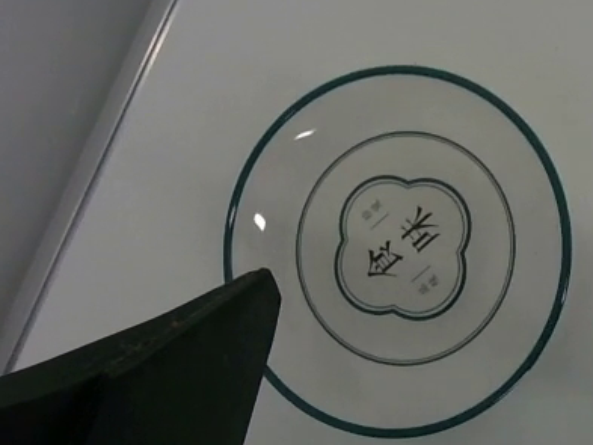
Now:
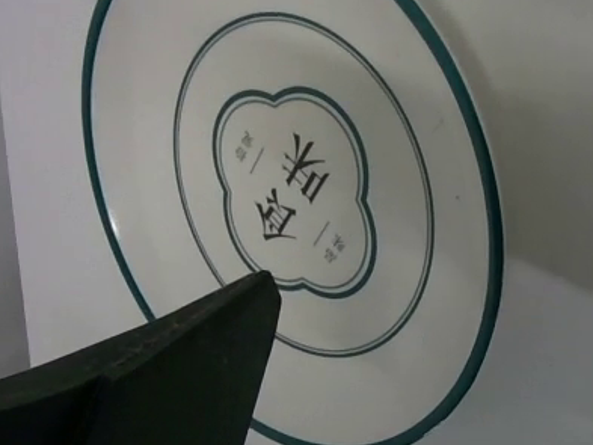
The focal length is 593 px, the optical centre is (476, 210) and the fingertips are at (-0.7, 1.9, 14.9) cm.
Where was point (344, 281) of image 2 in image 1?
[431, 308]
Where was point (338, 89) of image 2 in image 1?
[460, 183]
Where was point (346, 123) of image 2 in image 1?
[462, 204]
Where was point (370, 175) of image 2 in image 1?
[471, 237]
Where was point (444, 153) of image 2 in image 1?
[532, 226]
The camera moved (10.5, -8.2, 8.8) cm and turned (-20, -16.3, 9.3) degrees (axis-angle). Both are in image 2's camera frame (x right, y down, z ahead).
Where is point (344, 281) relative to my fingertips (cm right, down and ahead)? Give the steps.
In image 1: (431, 308)
Lens distortion: small
Corrected for the turn = (431, 308) rotated by (20, 16.3, -9.3) degrees = (602, 90)
Disparity in x = 602 - 344 = 258 px
Pixels from centre = 602 - 476 = 126 px
Depth = (focal length * move right - pixels from centre * move ahead) / disparity = (593 * 10.5 - 126 * 8.8) / 258 = (6226.5 - 1108.8) / 258 = 5117.7 / 258 = 19.8 cm
Right of the camera = (x - centre x) * depth / focal length = (344 - 476) * 19.8 / 593 = -4.4 cm
Down from the camera = (y - centre y) * depth / focal length = (281 - 210) * 19.8 / 593 = 2.4 cm
Offset = (right, down, depth) - fingertips = (-4.4, 2.4, 19.8) - (-0.7, 1.9, 14.9) = (-3.7, 0.5, 4.9) cm
Between the fingers? no
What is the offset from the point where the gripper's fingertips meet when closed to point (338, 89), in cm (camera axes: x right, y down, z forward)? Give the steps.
In image 1: (460, 183)
Lens distortion: small
Corrected for the turn = (460, 183) rotated by (20, 16.3, -9.3) degrees = (616, -54)
Disparity in x = 616 - 338 = 278 px
Pixels from centre = 616 - 476 = 140 px
Depth = (focal length * move right - pixels from centre * move ahead) / disparity = (593 * 10.5 - 140 * 8.8) / 278 = (6226.5 - 1232) / 278 = 4994.5 / 278 = 18.0 cm
Right of the camera = (x - centre x) * depth / focal length = (338 - 476) * 18.0 / 593 = -4.2 cm
Down from the camera = (y - centre y) * depth / focal length = (89 - 210) * 18.0 / 593 = -3.7 cm
Offset = (right, down, depth) - fingertips = (-4.2, -3.7, 18.0) - (-0.7, 1.9, 14.9) = (-3.5, -5.6, 3.1) cm
Between the fingers? no
